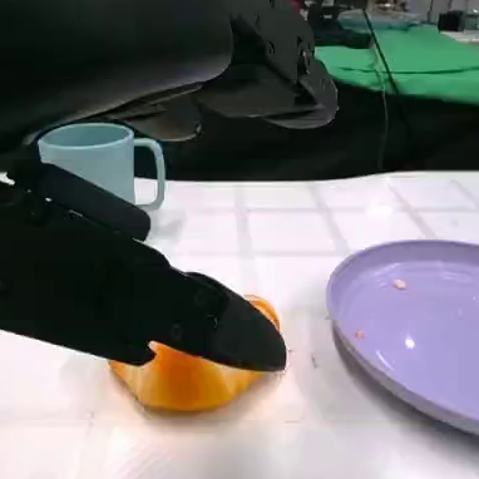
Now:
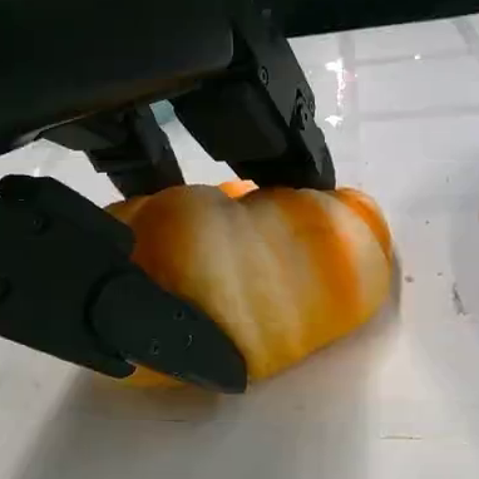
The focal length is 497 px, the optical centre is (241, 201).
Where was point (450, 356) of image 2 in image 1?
[312, 386]
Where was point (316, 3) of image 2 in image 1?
[210, 150]
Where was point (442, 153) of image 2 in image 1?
[303, 280]
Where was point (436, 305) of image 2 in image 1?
[304, 363]
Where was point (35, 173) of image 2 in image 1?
hidden
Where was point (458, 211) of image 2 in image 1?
[313, 315]
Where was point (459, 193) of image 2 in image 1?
[313, 305]
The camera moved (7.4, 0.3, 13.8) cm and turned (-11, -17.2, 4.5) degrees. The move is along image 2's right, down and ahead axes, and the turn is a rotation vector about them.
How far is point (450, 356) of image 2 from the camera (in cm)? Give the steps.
In image 1: (312, 386)
Lens distortion: small
Without the rotation = (312, 386) rotated by (11, 17.2, -4.5) degrees = (480, 283)
Shift in y = 283 − 356 = -73 px
Pixels from centre = 283 − 201 = 82 px
Depth = (focal length × move down − pixels from centre × move ahead) / shift = (497 × 0.3 − 82 × 13.8) / (-73) = (149.1 − 1131.6) / (-73) = -982.5 / (-73) = 13.5 cm
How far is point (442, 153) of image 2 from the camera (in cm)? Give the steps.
In image 1: (303, 280)
Lens distortion: small
Without the rotation = (303, 280) rotated by (11, 17.2, -4.5) degrees = (467, 174)
Shift in x = 467 − 442 = 25 px
Pixels from centre = 467 − 241 = 226 px
Depth = (focal length × move right − pixels from centre × move ahead) / shift = (497 × 7.4 − 226 × 13.8) / 25 = (3677.8 − 3118.8) / 25 = 559 / 25 = 22.4 cm
